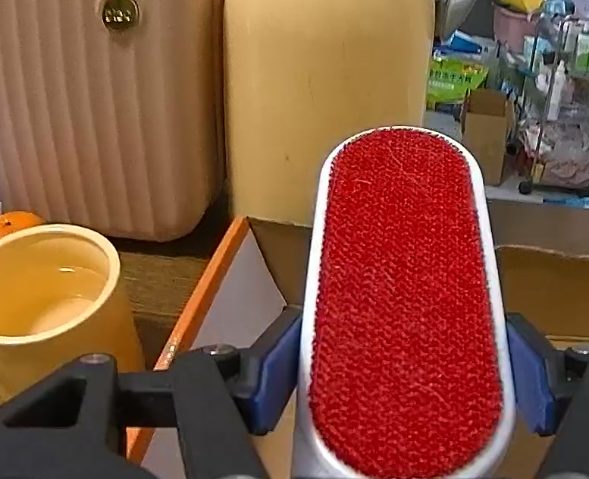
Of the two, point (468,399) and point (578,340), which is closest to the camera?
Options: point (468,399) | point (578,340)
point (468,399)
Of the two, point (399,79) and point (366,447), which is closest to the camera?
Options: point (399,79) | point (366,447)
point (366,447)
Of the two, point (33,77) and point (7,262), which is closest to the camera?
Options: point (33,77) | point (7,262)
point (7,262)
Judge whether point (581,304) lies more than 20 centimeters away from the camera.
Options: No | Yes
Yes
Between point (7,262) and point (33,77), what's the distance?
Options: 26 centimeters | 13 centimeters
13 centimeters
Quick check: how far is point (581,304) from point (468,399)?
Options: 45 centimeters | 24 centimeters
24 centimeters
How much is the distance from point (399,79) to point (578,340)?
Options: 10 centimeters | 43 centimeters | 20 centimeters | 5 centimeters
20 centimeters
